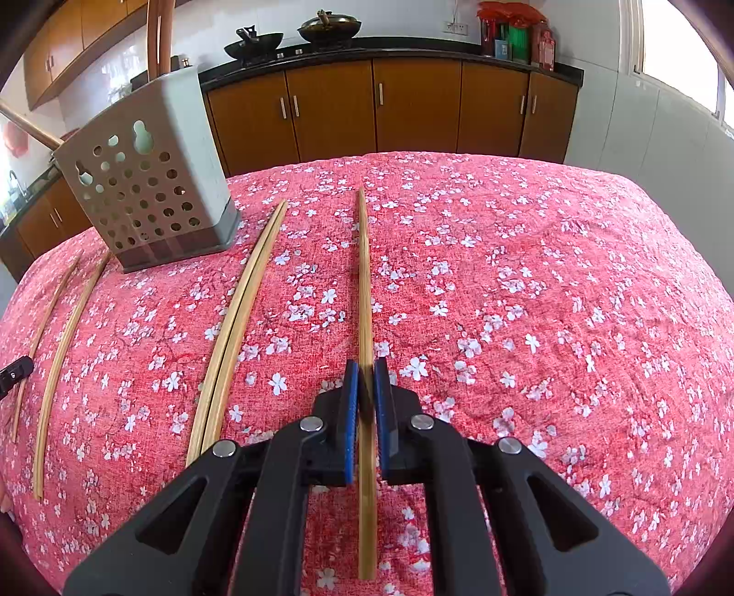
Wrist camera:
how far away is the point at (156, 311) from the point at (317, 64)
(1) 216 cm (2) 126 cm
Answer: 2
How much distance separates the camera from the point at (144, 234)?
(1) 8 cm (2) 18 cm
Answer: 2
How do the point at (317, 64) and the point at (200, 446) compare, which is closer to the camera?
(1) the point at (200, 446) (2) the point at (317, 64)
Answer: 1
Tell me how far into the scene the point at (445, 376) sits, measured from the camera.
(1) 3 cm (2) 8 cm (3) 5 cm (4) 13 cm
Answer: 4
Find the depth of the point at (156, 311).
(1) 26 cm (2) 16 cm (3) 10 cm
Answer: 2
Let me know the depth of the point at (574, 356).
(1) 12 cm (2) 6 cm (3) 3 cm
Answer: 1
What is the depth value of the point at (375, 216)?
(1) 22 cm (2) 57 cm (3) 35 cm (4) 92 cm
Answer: 1
